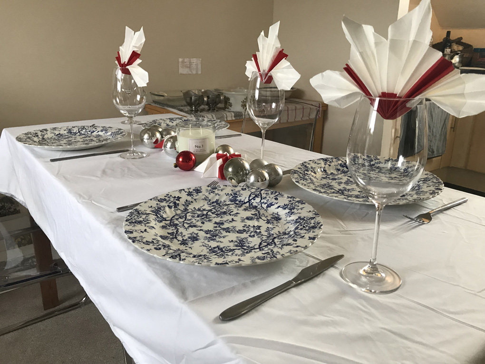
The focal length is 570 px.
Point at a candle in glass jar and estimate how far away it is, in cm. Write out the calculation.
Location: (196, 138)
Edge pixels: (178, 122), (213, 152)
Apparent size = sqrt((213 - 178)^2 + (152 - 122)^2) = 46 px
Physical size: about 9.6 cm
Distance = focal length * physical size / apparent size = 570 * 9.6 / 46 = 119.0 cm
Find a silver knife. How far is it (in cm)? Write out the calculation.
Location: (279, 289)
Edge pixels: (220, 319), (343, 255)
Apparent size = sqrt((343 - 220)^2 + (319 - 255)^2) = 139 px
Physical size: about 17.5 cm
Distance = focal length * physical size / apparent size = 570 * 17.5 / 139 = 71.8 cm
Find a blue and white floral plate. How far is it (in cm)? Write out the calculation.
Location: (222, 225)
Edge pixels: (123, 226), (321, 225)
Apparent size = sqrt((321 - 123)^2 + (226 - 225)^2) = 198 px
Physical size: about 30.1 cm
Distance = focal length * physical size / apparent size = 570 * 30.1 / 198 = 86.7 cm
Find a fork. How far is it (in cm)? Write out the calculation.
Location: (136, 204)
Edge pixels: (116, 211), (218, 182)
Apparent size = sqrt((218 - 116)^2 + (211 - 182)^2) = 106 px
Physical size: about 17.6 cm
Distance = focal length * physical size / apparent size = 570 * 17.6 / 106 = 94.6 cm
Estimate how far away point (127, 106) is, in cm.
126.8
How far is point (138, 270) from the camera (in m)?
0.795
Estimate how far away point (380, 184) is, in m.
0.720
